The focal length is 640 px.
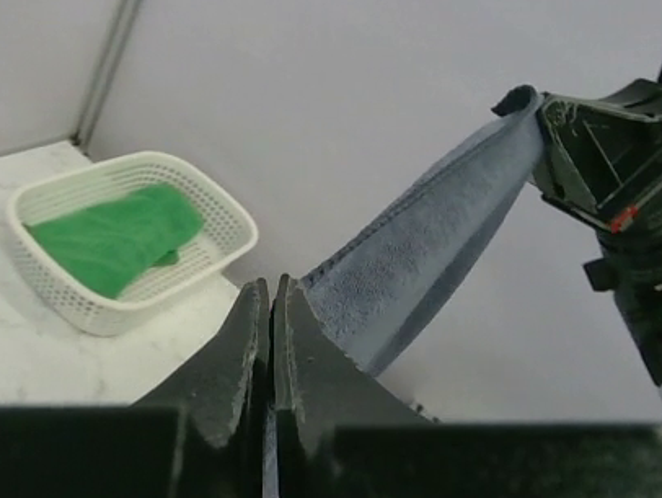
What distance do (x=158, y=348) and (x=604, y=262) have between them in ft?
1.832

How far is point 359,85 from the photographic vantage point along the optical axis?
35.04 inches

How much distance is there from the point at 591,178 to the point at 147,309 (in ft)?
1.841

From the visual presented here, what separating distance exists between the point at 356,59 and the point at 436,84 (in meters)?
0.117

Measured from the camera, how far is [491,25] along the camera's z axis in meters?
0.798

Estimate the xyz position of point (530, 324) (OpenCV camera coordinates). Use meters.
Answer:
(0.271, 0.101, 0.904)

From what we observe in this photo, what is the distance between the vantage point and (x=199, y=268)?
0.985 meters

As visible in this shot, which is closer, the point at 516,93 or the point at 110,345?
the point at 516,93

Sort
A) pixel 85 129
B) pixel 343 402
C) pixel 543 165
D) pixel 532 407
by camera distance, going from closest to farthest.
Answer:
1. pixel 343 402
2. pixel 543 165
3. pixel 532 407
4. pixel 85 129

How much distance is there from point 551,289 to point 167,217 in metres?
0.564

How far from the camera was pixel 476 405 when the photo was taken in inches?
38.65

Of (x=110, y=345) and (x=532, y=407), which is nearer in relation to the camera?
(x=110, y=345)

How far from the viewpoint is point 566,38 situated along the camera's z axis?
30.33 inches

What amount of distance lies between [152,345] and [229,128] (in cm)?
36.5

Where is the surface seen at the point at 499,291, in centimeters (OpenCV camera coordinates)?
(23.0, 5.7, 90.7)

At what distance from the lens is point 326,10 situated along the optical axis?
2.860 ft

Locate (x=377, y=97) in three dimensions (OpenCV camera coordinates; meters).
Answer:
(0.063, -0.211, 0.886)

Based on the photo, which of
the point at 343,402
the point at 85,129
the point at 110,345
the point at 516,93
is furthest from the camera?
the point at 85,129

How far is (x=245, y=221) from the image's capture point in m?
1.000

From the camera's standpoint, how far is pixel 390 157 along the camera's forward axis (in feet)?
2.975

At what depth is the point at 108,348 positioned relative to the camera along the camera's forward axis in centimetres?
79.1

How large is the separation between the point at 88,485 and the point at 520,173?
34.4cm

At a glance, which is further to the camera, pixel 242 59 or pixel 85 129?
pixel 85 129
